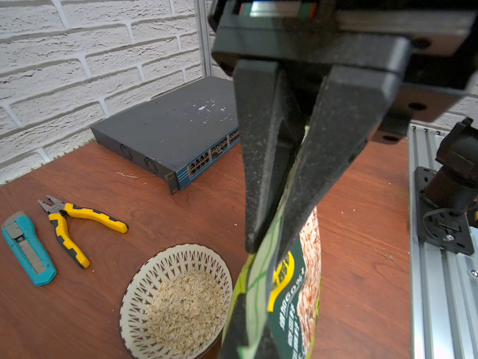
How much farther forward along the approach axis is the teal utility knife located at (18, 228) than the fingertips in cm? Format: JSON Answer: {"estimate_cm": 18.9}
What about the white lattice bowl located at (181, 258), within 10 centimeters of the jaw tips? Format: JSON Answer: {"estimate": false}
